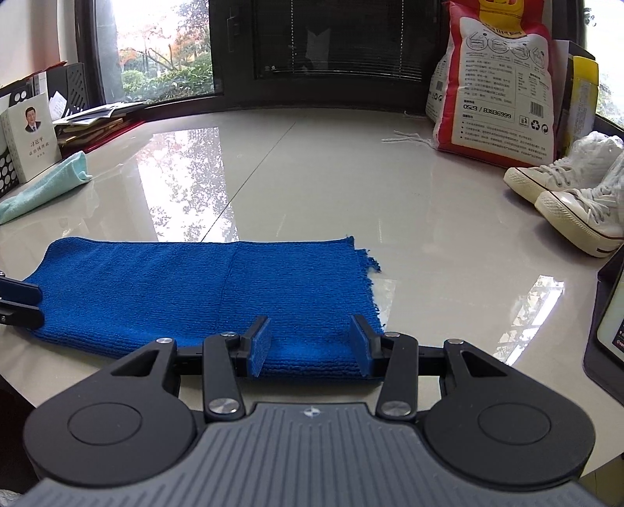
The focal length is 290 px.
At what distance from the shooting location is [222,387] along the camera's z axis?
0.211 ft

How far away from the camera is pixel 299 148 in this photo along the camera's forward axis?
1.520ft

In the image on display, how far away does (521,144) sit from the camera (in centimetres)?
35.1

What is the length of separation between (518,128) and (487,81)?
0.091 m

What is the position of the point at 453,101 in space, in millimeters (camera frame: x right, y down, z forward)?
(241, -257, 399)

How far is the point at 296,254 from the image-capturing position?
0.230 metres

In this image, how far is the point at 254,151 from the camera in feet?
1.522

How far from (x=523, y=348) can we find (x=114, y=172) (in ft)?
2.070

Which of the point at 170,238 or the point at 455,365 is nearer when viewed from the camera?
the point at 455,365

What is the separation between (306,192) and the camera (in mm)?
330

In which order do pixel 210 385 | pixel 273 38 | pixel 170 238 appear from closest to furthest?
pixel 210 385 → pixel 170 238 → pixel 273 38

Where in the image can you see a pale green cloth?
[43, 187]

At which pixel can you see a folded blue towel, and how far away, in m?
[195, 296], 0.194 m

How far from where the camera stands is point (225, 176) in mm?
378

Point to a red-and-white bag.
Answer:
(495,89)

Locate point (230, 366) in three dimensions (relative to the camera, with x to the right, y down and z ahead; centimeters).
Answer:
(-2.3, 3.2, 7.7)

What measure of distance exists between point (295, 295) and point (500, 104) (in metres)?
0.438

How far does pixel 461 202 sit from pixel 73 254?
44.0cm

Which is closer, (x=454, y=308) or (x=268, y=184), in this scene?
(x=454, y=308)

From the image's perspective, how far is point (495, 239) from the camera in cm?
24.8
